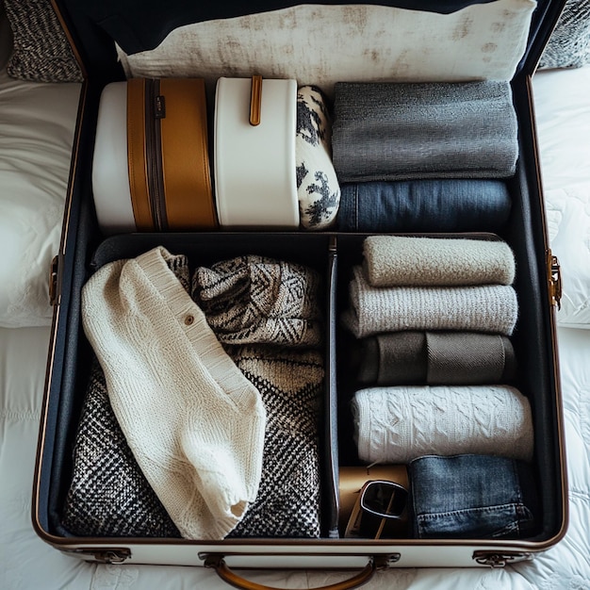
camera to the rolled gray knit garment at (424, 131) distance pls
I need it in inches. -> 51.7 inches
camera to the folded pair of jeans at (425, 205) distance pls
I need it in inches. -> 52.0 inches
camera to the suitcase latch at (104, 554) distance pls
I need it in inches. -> 48.8 inches
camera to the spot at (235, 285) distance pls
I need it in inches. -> 51.6 inches
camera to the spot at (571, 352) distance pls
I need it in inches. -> 54.0 inches
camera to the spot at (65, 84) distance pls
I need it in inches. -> 58.7 inches
